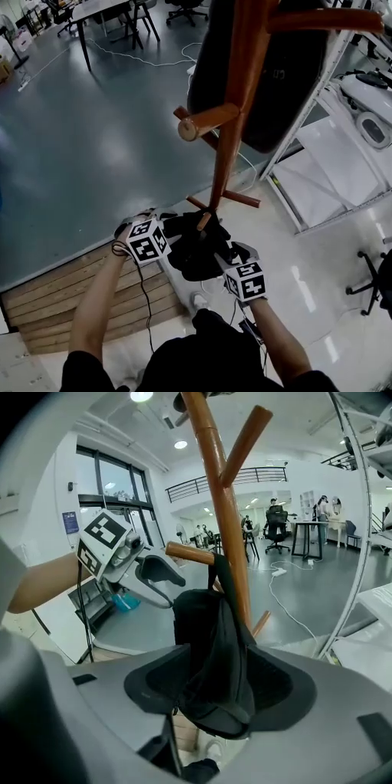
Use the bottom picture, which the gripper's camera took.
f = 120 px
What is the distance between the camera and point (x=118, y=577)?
~179 mm
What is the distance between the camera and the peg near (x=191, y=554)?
~144 mm
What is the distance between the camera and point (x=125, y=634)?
~1428 mm
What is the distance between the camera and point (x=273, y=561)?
~1963 mm
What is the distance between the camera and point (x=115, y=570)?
~178 mm
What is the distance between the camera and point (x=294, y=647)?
~601 mm
